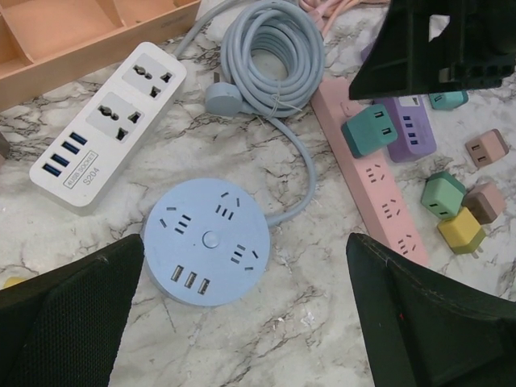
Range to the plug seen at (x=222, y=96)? 0.324 metres
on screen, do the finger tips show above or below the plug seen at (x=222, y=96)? Below
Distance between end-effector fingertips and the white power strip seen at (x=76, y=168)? 0.181 metres
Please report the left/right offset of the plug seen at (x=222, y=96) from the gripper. Left by 0.028 metres
